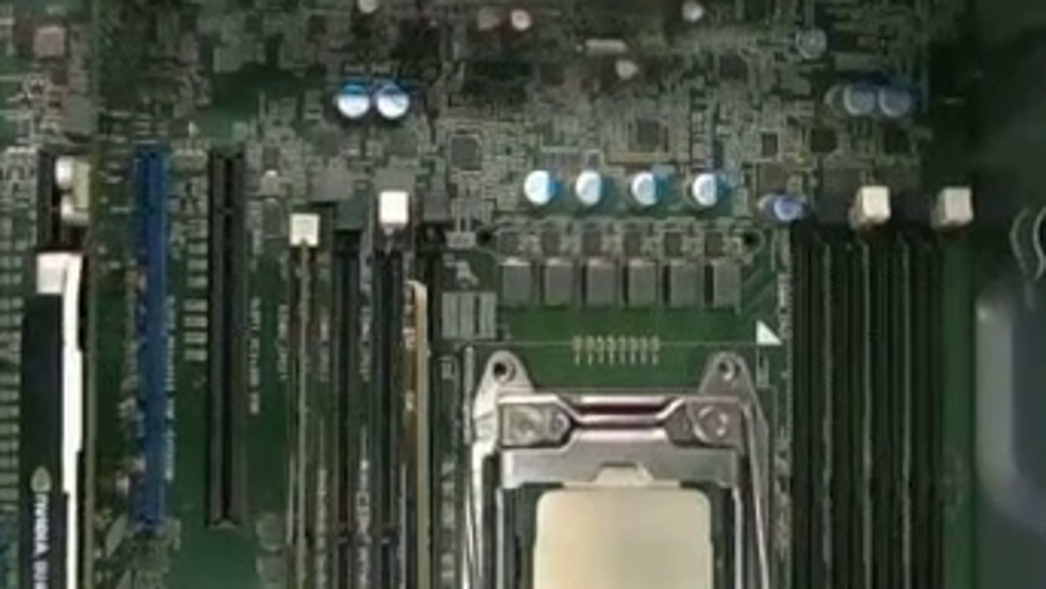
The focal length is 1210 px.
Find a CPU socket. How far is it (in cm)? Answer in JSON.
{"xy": [626, 553], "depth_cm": 29.1}
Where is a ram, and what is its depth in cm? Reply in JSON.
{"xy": [413, 437], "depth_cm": 29.6}
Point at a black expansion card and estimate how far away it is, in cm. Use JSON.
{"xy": [56, 483], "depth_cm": 22.5}
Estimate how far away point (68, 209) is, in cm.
23.7
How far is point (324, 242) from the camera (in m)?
0.29
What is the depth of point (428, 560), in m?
0.29
